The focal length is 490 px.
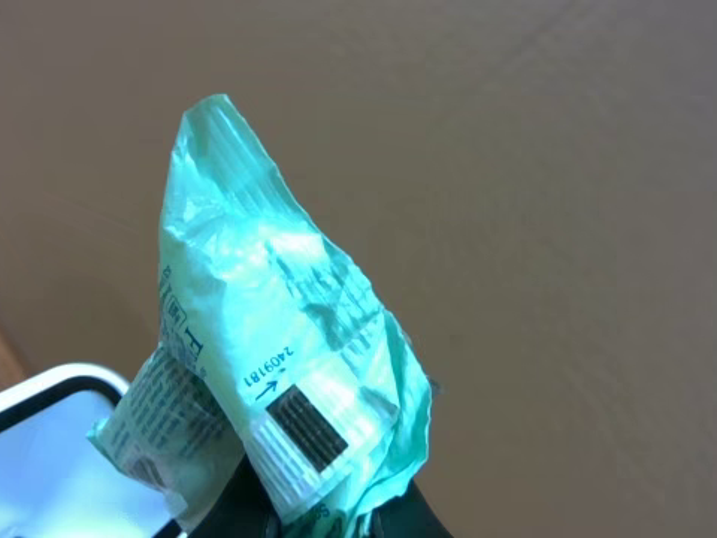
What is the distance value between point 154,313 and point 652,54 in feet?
0.85

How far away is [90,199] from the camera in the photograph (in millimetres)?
262

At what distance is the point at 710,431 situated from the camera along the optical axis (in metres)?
0.20

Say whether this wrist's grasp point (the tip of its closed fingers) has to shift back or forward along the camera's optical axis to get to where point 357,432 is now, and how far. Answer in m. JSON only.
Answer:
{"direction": "back", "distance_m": 0.025}

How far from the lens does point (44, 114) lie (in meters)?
0.27

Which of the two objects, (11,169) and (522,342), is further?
(11,169)

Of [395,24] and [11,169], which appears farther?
[11,169]

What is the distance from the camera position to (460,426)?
22.3cm

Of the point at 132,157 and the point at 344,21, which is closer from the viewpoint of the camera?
the point at 344,21

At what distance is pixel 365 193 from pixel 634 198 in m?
0.11

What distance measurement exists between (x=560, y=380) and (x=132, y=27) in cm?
28.0

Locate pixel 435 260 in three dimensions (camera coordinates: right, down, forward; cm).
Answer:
(3.5, -0.4, 22.4)

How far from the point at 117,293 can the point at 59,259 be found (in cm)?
4.4

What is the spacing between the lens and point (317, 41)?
23.4 centimetres

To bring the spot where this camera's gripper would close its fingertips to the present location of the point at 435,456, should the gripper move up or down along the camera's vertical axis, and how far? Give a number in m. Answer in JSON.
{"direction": "down", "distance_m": 0.052}

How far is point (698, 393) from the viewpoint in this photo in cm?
20.4

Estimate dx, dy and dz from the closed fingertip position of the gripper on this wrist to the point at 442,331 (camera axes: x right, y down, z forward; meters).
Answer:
(0.045, -0.006, 0.130)

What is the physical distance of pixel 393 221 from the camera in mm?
228

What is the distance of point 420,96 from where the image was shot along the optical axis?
22.4 centimetres

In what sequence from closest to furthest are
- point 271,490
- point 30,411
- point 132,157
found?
1. point 271,490
2. point 30,411
3. point 132,157

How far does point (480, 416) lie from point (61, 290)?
9.26 inches

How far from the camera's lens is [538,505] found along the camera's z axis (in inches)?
8.55

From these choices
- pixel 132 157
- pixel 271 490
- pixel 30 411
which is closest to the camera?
pixel 271 490

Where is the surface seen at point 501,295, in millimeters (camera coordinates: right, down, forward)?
(63, 12, 219)

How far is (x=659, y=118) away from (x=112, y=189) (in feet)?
0.87

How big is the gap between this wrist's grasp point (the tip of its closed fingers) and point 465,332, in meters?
0.14

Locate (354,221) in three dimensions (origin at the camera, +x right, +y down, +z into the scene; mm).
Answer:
(-2, -22, 232)
